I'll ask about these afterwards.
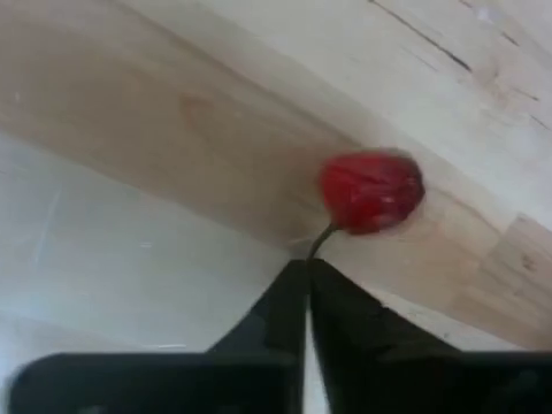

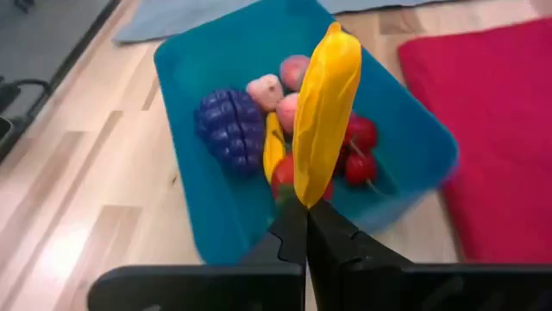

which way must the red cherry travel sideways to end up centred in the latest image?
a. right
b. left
b
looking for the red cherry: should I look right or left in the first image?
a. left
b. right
b
